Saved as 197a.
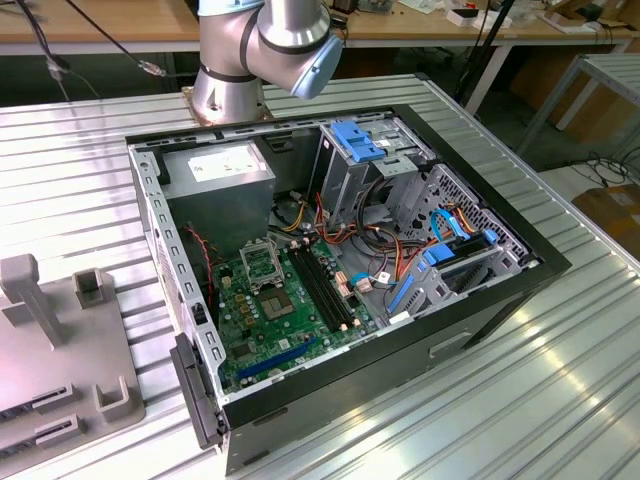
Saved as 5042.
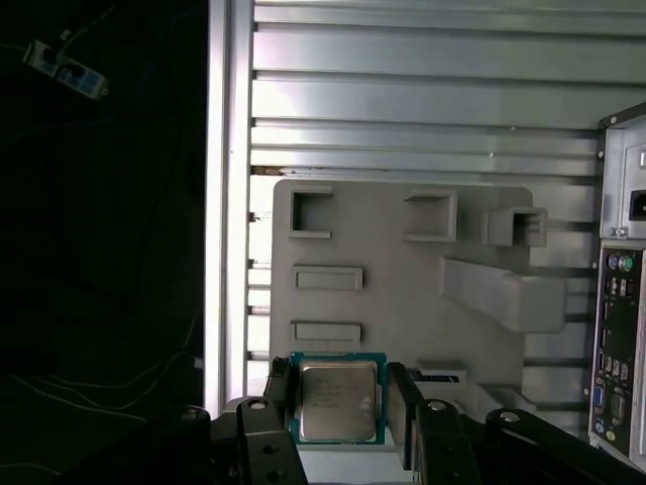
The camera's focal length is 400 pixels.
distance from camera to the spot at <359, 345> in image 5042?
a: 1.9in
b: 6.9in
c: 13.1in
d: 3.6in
c: 13.1in

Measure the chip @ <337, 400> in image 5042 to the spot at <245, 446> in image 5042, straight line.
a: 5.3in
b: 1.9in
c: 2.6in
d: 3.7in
c: 2.6in

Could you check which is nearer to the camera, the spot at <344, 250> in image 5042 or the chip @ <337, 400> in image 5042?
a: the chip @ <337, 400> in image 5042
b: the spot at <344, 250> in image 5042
a: the chip @ <337, 400> in image 5042

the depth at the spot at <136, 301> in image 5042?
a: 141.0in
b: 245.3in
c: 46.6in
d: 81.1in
c: 46.6in

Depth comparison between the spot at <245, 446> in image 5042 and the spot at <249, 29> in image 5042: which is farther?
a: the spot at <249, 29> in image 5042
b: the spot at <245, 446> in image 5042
a: the spot at <249, 29> in image 5042

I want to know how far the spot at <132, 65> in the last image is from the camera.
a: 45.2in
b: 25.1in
a: 45.2in

